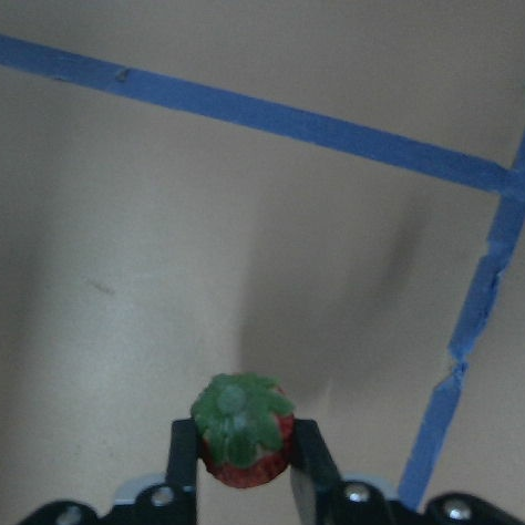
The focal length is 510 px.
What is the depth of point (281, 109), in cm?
17.4
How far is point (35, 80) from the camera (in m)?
0.18
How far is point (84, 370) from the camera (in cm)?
19.0
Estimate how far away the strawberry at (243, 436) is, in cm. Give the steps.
True span ≈ 3.2 cm
Edges: (240, 373), (246, 486)
Apparent span = √((246 - 240)² + (486 - 373)²) = 113 px
Distance = focal length · true span / apparent span = 510 · 3.2 / 113 = 14.4 cm
